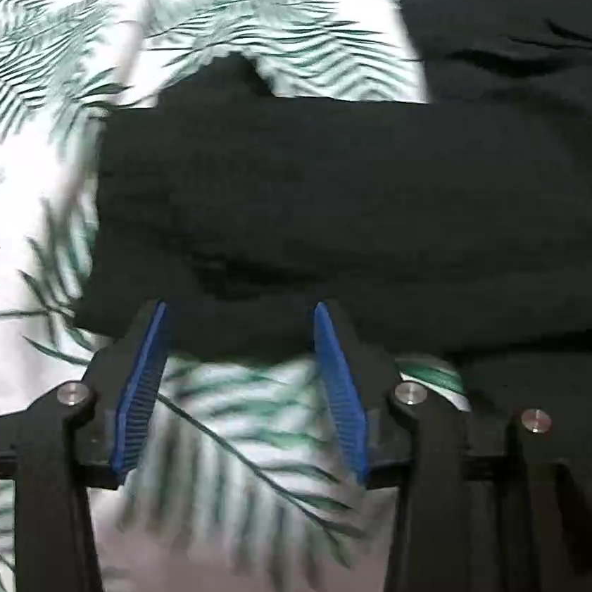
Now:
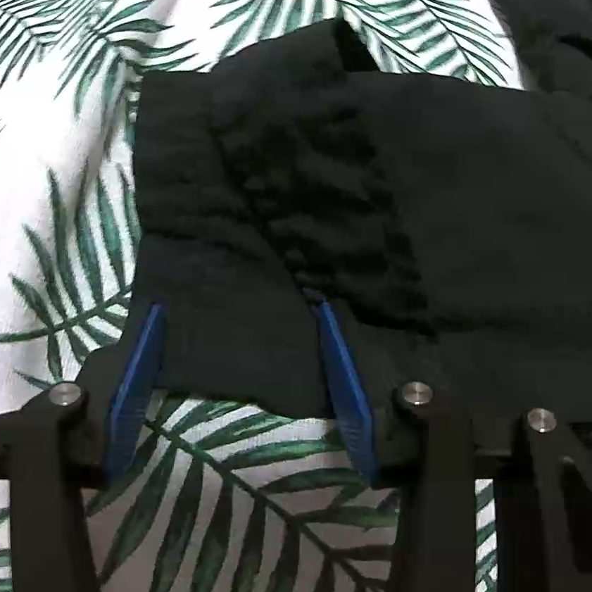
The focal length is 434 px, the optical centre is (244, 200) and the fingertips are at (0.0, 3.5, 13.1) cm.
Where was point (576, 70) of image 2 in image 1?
[464, 80]
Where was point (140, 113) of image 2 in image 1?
[107, 156]
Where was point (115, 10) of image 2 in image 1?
[87, 79]
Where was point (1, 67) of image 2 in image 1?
[0, 127]
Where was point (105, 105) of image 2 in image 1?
[83, 152]
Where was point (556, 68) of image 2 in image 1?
[444, 81]
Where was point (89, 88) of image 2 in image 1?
[71, 140]
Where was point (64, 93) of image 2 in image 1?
[52, 145]
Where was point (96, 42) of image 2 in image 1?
[74, 105]
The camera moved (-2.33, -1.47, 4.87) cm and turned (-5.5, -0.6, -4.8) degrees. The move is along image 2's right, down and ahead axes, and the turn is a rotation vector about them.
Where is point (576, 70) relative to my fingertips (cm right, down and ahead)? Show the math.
Same point in image 1: (464, 80)
Lens distortion: too large to triangulate
Estimated depth ≈ 14.0 cm
Right of the camera ≈ 14.4 cm
Down from the camera ≈ -5.6 cm
Offset = (right, down, depth) - fingertips = (14.4, -5.6, 14.0) - (0.0, 3.5, 13.1) = (14.4, -9.1, 0.9) cm
Is that point where the fingertips would close? no
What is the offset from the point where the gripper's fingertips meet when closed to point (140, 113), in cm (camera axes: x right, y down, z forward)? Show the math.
Same point in image 1: (107, 156)
Lens distortion: too large to triangulate
Estimated depth ≈ 14.4 cm
Right of the camera ≈ -3.6 cm
Down from the camera ≈ -3.0 cm
Offset = (right, down, depth) - fingertips = (-3.6, -3.0, 14.4) - (0.0, 3.5, 13.1) = (-3.6, -6.5, 1.3) cm
Is that point where the fingertips would close? no
